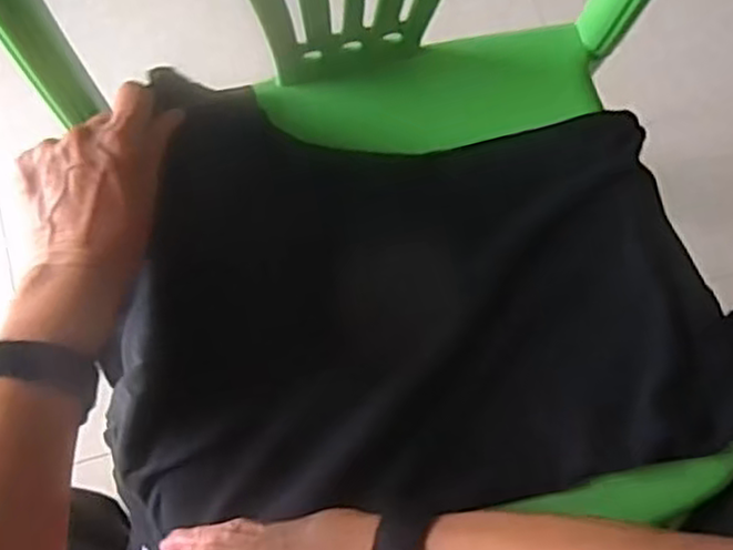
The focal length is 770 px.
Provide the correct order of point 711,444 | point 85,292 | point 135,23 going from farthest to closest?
point 135,23 → point 711,444 → point 85,292

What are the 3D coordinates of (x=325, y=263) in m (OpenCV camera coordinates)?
(-0.031, -0.009, 0.569)

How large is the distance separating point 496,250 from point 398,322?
0.089m

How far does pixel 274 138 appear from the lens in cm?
57.7

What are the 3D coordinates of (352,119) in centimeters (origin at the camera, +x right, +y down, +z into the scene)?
(-1.1, -11.9, 58.8)

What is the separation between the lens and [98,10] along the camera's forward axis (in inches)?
42.17

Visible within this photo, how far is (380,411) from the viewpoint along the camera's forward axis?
53.0 centimetres

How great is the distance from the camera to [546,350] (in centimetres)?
53.6

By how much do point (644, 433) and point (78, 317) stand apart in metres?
0.355

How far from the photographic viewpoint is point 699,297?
21.38 inches

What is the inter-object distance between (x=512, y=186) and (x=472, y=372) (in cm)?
14.4

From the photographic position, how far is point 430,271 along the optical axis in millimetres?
569

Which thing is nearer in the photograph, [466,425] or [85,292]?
[85,292]

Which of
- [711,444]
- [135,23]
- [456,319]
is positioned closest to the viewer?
[711,444]

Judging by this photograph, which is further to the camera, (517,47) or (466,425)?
(517,47)

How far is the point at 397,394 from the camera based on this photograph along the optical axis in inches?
21.11

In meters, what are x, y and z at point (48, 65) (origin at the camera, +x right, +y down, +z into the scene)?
(-0.186, -0.122, 0.438)

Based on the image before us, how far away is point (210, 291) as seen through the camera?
53.6 centimetres

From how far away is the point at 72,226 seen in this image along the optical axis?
41.4 centimetres

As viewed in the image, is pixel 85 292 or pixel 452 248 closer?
pixel 85 292

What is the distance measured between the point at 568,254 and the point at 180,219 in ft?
0.906

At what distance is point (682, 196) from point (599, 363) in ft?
2.073

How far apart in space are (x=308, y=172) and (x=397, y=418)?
0.644ft
